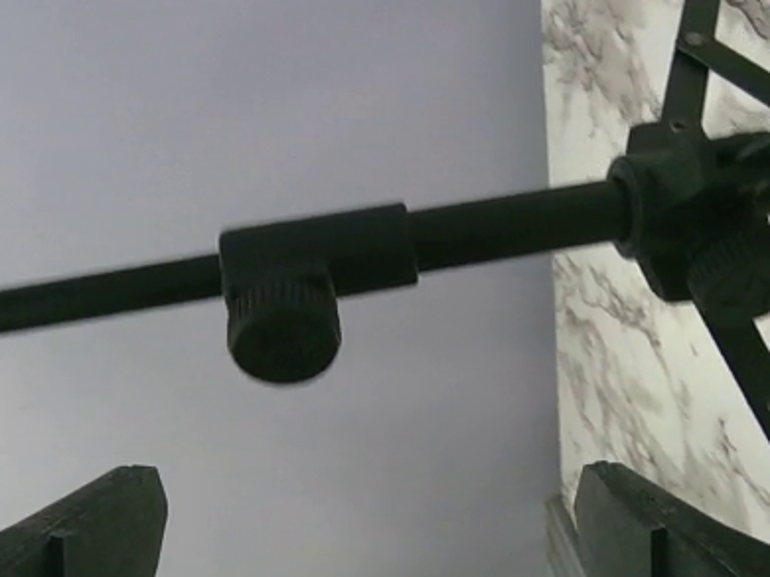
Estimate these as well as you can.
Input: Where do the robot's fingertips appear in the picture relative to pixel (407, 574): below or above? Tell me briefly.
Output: The robot's fingertips appear above pixel (407, 574) in the picture.
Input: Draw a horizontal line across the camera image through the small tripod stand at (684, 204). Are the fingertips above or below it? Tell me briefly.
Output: The fingertips appear below the small tripod stand at (684, 204) in the camera image.
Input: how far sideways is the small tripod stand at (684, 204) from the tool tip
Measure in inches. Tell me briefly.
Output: Looks like 2.4 in right.
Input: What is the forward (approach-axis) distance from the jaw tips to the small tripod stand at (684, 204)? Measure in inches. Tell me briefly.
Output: 1.6 in ahead.
